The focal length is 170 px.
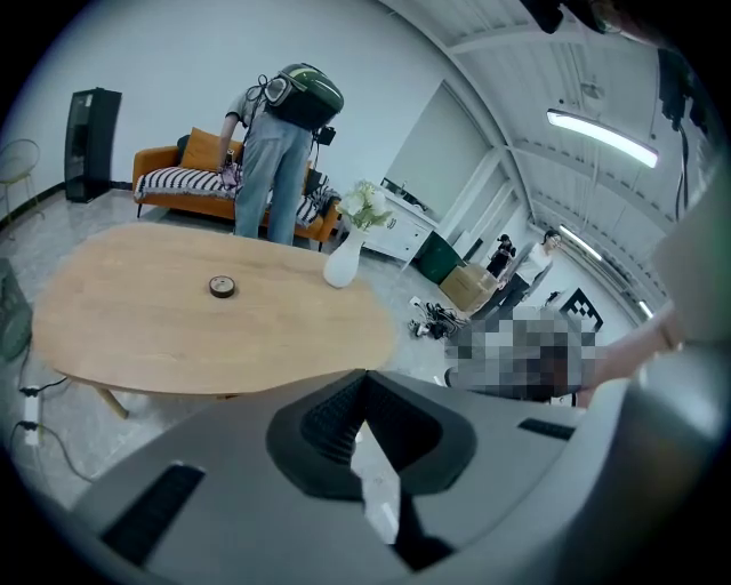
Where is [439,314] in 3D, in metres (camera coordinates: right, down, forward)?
(0.778, 0.272, 1.714)

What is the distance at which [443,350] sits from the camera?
1393 millimetres

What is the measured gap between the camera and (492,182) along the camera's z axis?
8.868 ft

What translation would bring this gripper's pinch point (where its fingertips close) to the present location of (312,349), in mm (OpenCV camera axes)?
(-119, 75, 238)

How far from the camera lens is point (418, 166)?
2.083m

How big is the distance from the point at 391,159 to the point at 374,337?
2.202 metres

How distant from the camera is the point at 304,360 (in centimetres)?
31.8

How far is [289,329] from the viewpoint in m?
0.355

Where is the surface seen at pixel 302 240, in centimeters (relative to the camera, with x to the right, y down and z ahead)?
(-63.3, -49.0, 165.6)

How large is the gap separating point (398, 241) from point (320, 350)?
1942 mm

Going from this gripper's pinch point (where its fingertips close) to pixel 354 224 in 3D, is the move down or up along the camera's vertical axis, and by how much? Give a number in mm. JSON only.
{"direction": "up", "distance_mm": 233}

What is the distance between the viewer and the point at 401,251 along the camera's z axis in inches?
87.84

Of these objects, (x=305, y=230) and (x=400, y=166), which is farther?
(x=400, y=166)

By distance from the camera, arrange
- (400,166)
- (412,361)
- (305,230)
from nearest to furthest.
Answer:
(412,361)
(305,230)
(400,166)

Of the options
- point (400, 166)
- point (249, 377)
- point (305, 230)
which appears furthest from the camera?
point (400, 166)

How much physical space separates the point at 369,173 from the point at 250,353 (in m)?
2.190

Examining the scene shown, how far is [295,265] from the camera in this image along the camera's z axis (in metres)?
0.539

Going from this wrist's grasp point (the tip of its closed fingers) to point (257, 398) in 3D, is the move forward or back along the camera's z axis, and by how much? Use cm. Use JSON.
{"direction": "back", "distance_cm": 5.0}

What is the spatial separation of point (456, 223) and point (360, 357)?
333.9cm

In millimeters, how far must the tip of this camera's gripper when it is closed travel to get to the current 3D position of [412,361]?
1162

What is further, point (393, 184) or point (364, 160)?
point (393, 184)

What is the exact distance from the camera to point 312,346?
0.351 m

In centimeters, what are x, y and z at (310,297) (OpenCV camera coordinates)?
(-15.0, 2.4, 46.2)

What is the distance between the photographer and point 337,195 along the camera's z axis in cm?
137.2

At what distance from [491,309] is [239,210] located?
285.2 cm

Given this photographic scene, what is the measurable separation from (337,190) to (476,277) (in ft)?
7.729
